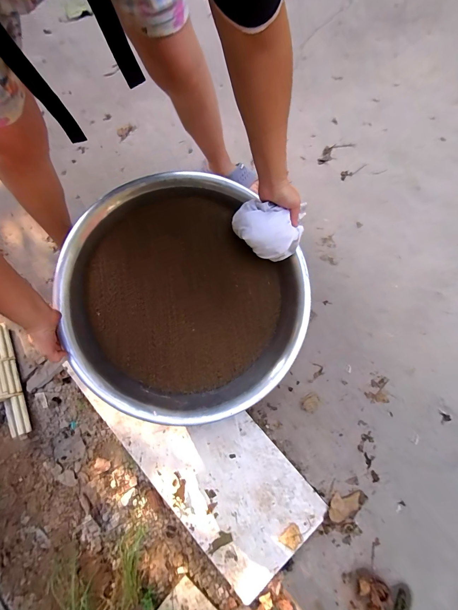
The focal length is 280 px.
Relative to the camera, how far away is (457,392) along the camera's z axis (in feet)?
2.777

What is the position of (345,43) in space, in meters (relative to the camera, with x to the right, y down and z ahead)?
(0.528, -1.186, 1.255)

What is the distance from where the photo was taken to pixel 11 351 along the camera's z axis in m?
0.892

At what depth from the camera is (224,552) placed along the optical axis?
73.1cm

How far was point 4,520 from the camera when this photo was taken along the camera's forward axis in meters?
0.793

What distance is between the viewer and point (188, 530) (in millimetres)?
770

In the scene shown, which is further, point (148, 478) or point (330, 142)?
point (330, 142)

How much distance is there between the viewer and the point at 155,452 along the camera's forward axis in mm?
795

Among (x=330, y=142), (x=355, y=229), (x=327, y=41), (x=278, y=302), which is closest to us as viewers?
(x=278, y=302)

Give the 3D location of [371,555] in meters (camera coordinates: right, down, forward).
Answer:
(0.382, 0.671, 0.740)

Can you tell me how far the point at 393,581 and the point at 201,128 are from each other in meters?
1.293

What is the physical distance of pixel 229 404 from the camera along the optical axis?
2.094ft

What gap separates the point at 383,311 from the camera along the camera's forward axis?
912 millimetres

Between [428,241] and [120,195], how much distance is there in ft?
3.317

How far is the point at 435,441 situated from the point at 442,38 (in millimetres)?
1617

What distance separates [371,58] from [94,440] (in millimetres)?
1875

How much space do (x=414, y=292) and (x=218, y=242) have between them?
2.285 ft

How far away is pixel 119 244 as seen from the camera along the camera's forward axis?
65.7 centimetres

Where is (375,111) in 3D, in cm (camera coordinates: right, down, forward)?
(59.4, -78.9, 112.4)

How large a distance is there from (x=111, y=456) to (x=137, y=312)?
0.491 m

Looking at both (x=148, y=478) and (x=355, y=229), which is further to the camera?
(x=355, y=229)

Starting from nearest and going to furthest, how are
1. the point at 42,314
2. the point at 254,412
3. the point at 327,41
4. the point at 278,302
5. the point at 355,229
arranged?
1. the point at 42,314
2. the point at 278,302
3. the point at 254,412
4. the point at 355,229
5. the point at 327,41

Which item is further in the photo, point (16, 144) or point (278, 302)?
point (278, 302)
